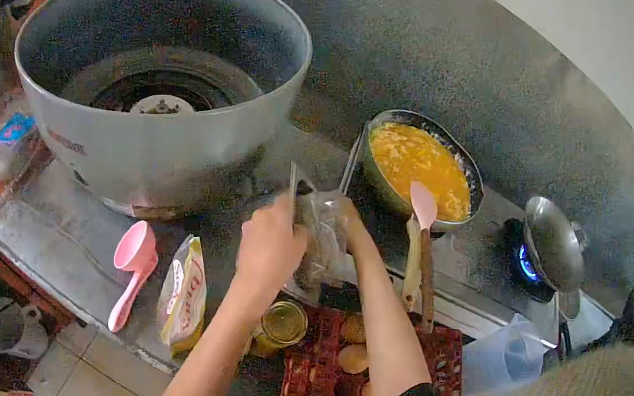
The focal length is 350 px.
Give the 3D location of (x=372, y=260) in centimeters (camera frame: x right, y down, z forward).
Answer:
(7.7, 8.4, 47.1)

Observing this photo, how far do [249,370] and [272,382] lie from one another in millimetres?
42

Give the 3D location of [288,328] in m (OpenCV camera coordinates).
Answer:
(-0.037, 0.200, 0.509)

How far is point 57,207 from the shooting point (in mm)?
571

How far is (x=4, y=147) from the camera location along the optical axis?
49.5 centimetres

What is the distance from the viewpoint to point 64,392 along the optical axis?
38.46 inches

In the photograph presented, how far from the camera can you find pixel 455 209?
686mm

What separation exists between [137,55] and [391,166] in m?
0.568

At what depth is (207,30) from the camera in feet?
2.018

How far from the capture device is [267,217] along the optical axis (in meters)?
0.392

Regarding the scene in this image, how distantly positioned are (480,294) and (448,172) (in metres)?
0.281

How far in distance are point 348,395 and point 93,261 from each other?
508 mm

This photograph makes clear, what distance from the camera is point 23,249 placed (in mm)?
497

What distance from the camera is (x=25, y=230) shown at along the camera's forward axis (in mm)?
516

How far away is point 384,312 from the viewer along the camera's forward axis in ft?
1.367

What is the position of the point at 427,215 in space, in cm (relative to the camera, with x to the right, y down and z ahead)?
(19.3, 3.0, 58.3)
